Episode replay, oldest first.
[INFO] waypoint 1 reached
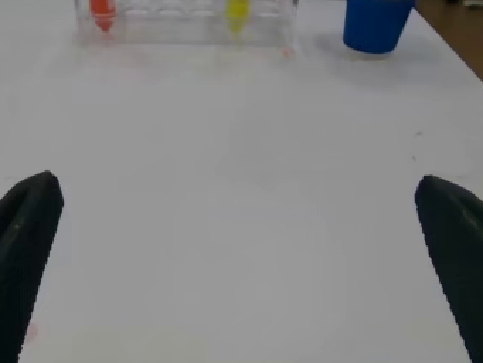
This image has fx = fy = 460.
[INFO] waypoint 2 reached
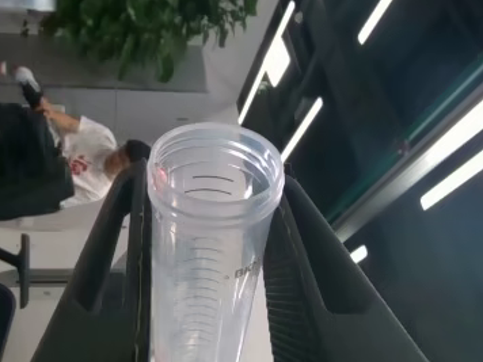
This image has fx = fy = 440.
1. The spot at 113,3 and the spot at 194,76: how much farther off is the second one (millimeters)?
~887 mm
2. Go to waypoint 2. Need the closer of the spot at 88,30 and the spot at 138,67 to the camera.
the spot at 88,30
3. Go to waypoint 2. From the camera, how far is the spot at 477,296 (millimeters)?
~3632 mm
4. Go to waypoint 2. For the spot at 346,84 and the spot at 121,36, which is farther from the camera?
the spot at 346,84
